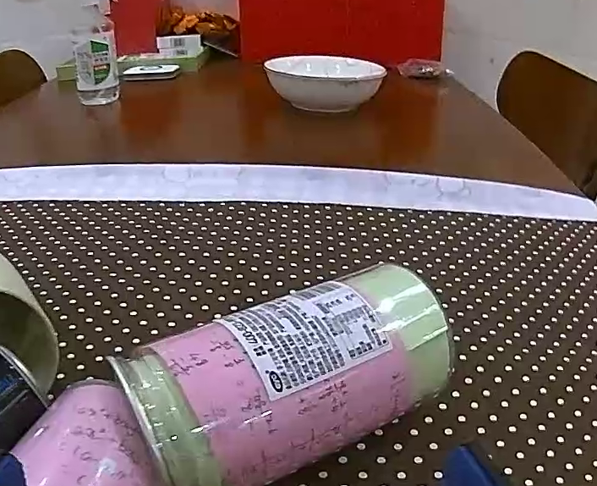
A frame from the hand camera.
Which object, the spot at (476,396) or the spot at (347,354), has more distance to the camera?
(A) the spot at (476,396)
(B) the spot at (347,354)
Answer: A
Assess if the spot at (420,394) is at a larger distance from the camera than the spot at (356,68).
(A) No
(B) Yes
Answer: A
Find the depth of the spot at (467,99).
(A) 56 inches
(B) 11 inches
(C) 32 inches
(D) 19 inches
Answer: C
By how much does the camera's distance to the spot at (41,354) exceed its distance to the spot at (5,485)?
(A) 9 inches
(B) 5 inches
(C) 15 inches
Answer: B
